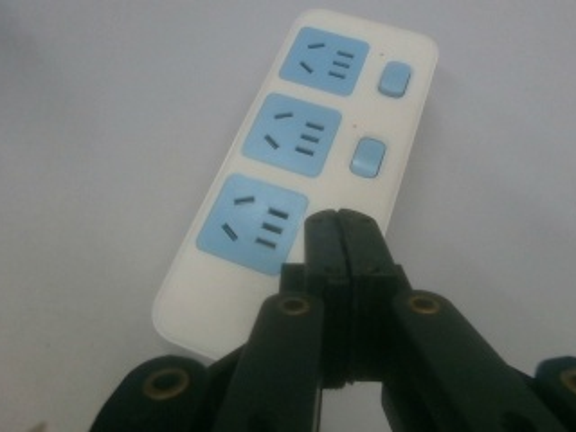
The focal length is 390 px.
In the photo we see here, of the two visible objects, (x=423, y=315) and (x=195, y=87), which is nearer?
(x=423, y=315)

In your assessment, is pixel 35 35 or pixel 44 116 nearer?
pixel 44 116

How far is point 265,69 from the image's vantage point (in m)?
0.216

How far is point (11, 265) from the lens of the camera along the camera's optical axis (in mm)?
178

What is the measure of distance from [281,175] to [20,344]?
12.9 cm

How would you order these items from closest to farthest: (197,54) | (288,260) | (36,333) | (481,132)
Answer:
(288,260)
(36,333)
(481,132)
(197,54)

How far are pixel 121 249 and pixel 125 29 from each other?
13.4cm

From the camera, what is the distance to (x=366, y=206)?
0.152 meters

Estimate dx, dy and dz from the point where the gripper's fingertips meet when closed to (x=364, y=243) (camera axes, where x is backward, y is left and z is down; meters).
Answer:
(0.022, -0.005, 0.000)

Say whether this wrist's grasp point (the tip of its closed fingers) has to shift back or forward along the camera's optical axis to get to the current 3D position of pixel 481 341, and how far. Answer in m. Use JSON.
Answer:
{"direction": "back", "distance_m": 0.051}

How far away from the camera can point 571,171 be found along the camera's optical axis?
0.187 metres

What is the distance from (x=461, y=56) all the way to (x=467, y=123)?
0.147 ft

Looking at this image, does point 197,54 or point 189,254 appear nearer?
point 189,254

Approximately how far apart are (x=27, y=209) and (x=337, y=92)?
154mm

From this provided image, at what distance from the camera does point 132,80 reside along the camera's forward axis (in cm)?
21.5

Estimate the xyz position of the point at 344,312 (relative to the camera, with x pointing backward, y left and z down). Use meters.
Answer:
(-0.079, -0.012, 0.019)

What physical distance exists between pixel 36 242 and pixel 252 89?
128 millimetres

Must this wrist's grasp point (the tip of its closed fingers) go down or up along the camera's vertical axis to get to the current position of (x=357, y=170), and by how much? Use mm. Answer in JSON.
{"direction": "up", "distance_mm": 25}

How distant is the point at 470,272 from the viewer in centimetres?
17.0

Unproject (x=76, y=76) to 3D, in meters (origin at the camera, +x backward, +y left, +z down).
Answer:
(-0.217, 0.115, -0.076)

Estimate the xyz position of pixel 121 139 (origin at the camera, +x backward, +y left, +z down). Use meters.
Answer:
(-0.201, 0.084, -0.039)

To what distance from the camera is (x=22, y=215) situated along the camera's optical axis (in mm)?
187

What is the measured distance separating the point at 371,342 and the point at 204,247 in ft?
0.277

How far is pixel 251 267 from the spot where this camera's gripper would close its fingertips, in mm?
43

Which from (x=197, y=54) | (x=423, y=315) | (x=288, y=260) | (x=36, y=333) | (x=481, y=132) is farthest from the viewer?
(x=197, y=54)

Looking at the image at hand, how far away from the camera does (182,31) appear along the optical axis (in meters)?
0.228

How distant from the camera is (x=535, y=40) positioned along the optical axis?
0.219 m
